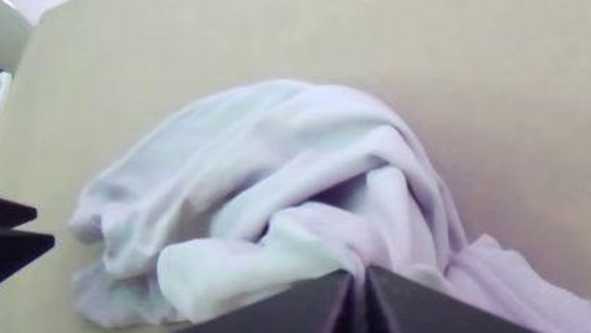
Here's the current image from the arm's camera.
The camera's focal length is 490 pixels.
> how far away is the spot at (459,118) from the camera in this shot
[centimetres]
32.9 cm.
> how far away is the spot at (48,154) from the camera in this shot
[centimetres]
60.6 cm.
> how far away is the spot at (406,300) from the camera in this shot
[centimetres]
7.4 cm.
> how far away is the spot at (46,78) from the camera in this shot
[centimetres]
69.6 cm.
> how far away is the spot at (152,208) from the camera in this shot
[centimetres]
37.3 cm.
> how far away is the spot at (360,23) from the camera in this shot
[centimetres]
40.5 cm.
